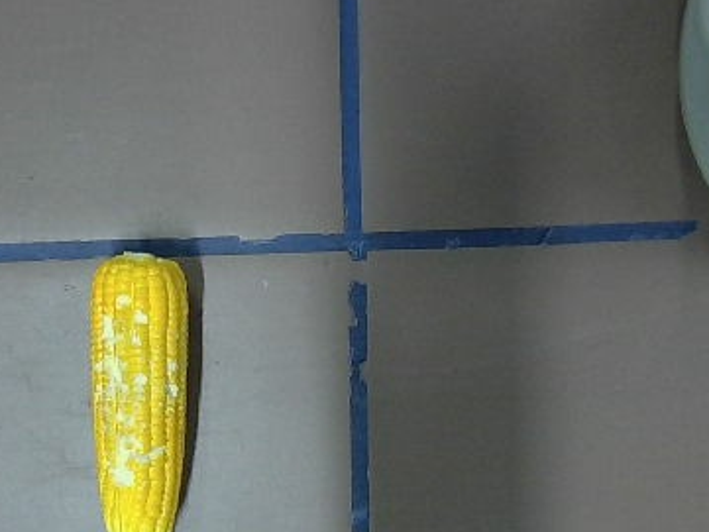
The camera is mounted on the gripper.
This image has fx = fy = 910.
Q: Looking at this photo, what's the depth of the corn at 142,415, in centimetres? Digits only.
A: 44.9
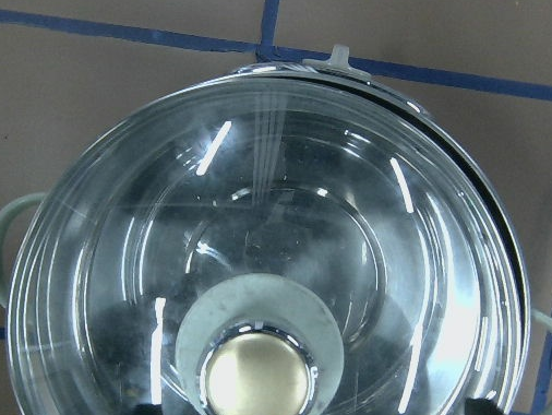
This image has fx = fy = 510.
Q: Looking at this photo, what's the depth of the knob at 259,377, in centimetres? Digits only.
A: 18.1
